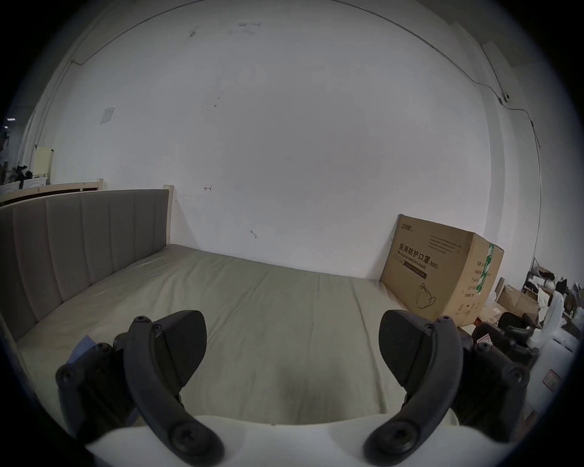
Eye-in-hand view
[request] Could you figure out which of pixel (159, 260) and pixel (390, 214) is farther away? Tell me briefly.
[reply] Probably pixel (390, 214).
[request] How far is pixel (159, 260) from pixel (349, 95)? Tell me briefly.
[reply] I get 149.2 centimeters.
[request] From where this photo was taken, how far away is pixel (397, 229)? Tell me briefly.
[reply] That's 106.7 centimeters.
[request] Quick one: pixel (331, 263) nearer the lens than pixel (206, 263)?
[reply] No
[request] Is the gap between the camera and pixel (358, 168) smaller than 70 centimeters?
[reply] No
[request] If you stretched a string from pixel (390, 214) straight to pixel (397, 229), how long would it be? Tell me briefly.
[reply] Roughly 12.1 centimeters.
[request] Depth reading at pixel (349, 95)? Tell me briefly.
[reply] The camera is 84.1 centimeters from pixel (349, 95).
